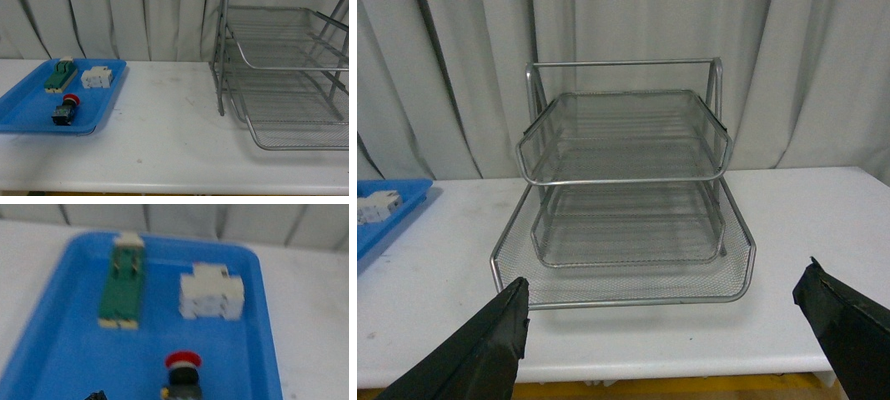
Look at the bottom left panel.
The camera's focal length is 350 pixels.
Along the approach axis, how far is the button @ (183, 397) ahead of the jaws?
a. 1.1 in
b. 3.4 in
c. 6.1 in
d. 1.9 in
c
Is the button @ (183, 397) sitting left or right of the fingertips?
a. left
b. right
a
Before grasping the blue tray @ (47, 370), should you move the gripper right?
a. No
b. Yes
a
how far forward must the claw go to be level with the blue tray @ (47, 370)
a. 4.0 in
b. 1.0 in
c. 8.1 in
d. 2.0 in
c
